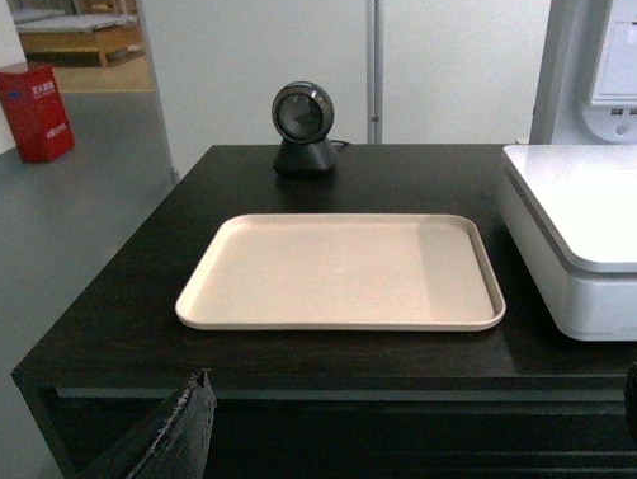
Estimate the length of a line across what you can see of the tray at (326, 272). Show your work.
True size ≈ 30.1 cm
Edge pixels: (193, 272), (494, 272)
Size in the image = 494 - 193 = 301 px
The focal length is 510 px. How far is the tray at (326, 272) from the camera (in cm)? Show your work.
Distance from the camera = focal length · true size / size in the image = 510 · 30.1 / 301 = 51.0 cm
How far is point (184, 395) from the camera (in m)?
0.088
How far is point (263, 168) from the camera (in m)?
0.799
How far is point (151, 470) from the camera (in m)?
0.073
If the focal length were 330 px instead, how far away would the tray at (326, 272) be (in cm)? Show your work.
Distance from the camera = focal length · true size / size in the image = 330 · 30.1 / 301 = 33.0 cm
